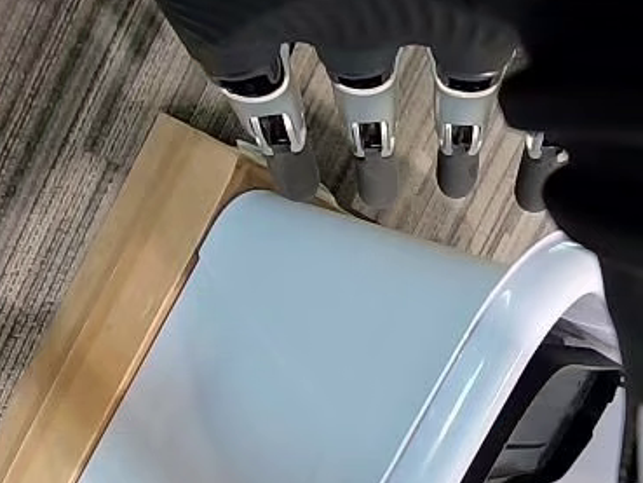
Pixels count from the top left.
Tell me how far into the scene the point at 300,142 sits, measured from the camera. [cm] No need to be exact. Depth: 16cm.
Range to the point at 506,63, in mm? I'd say 132mm.
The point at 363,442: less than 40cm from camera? Yes.
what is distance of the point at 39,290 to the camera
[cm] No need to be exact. Depth: 50cm.
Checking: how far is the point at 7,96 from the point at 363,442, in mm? approx 387mm
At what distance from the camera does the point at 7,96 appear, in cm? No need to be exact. Around 45cm.
